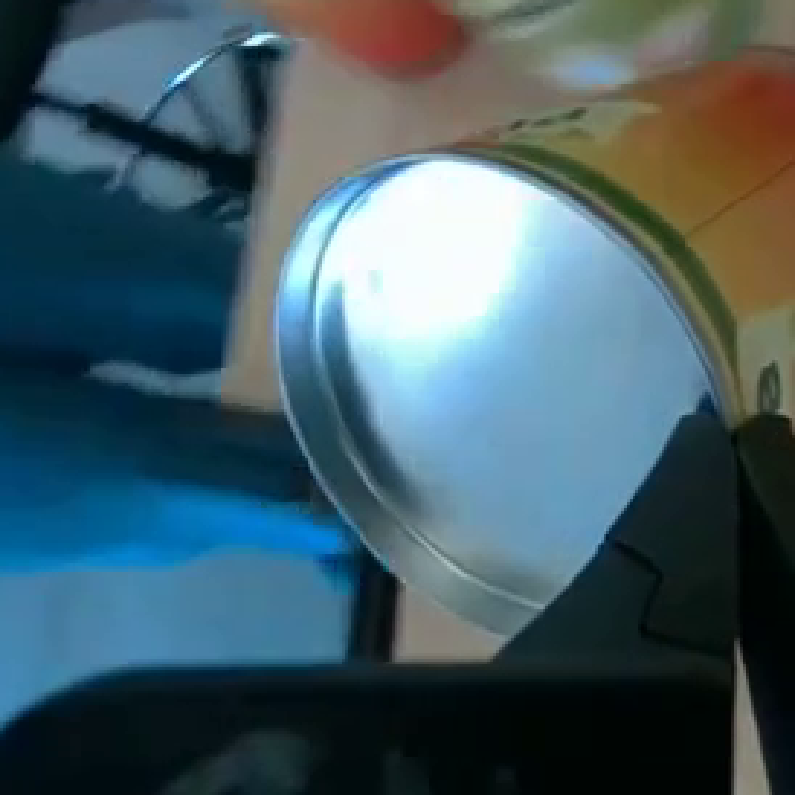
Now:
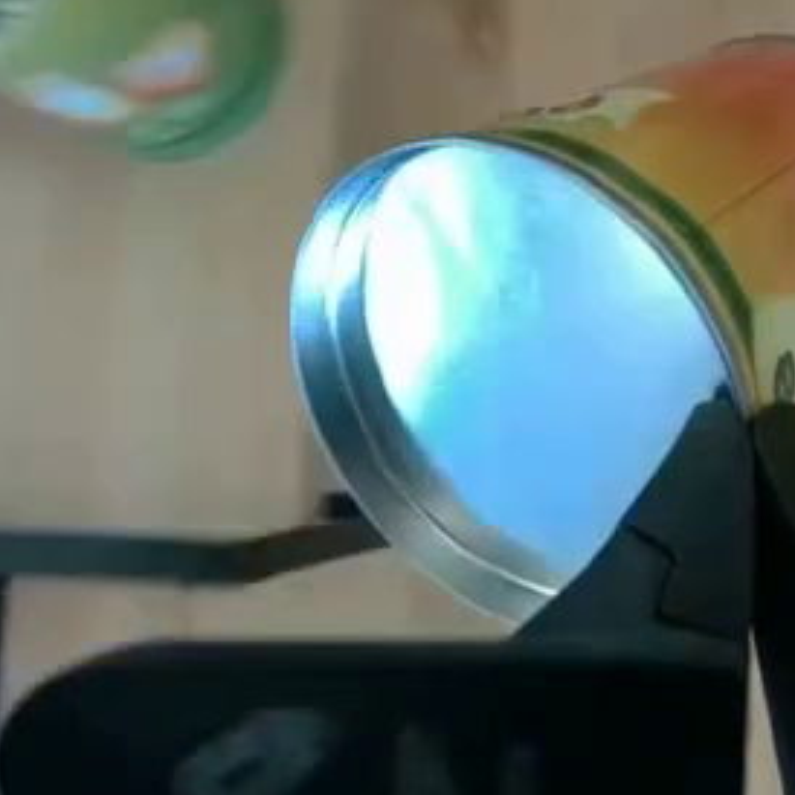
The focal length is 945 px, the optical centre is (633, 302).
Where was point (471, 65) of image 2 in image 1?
out of view
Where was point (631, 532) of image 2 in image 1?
on the gripper
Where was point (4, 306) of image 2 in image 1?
hidden
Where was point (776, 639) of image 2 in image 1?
on the gripper
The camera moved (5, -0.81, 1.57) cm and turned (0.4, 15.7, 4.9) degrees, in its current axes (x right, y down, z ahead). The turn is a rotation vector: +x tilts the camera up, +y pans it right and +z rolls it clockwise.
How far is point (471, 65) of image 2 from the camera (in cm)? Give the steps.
Same point in image 1: out of view, so can't triangulate
Depth by eye ≈ 41.5 cm
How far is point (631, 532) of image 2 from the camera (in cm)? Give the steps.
Same point in image 1: it moves with the camera, so can't triangulate
Depth by eye ≈ 7.3 cm
